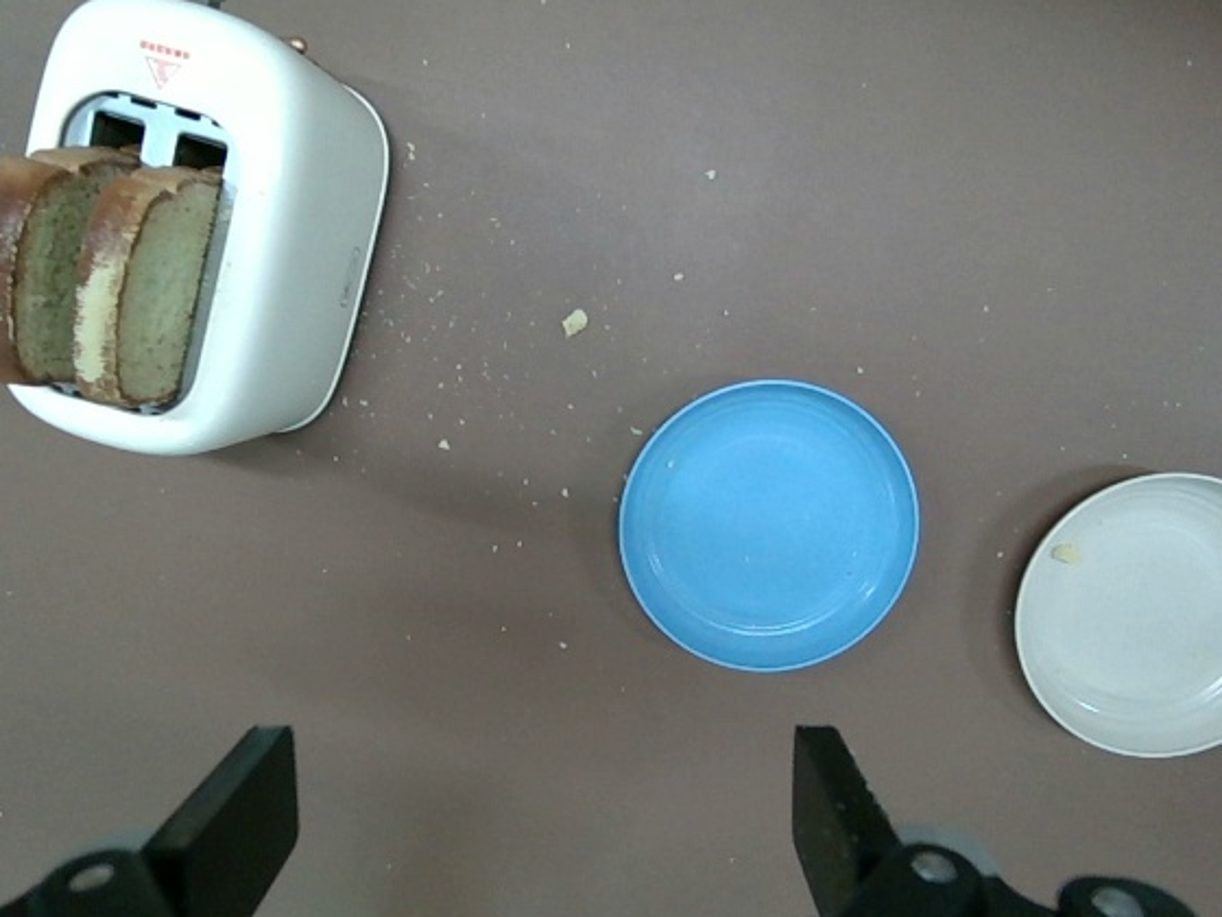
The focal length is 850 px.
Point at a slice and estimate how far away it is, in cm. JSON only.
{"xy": [153, 219], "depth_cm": 35.3}
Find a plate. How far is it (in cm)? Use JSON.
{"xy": [771, 501], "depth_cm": 57.5}
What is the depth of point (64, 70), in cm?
39.8
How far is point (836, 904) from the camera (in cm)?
11.7
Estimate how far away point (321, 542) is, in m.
0.592
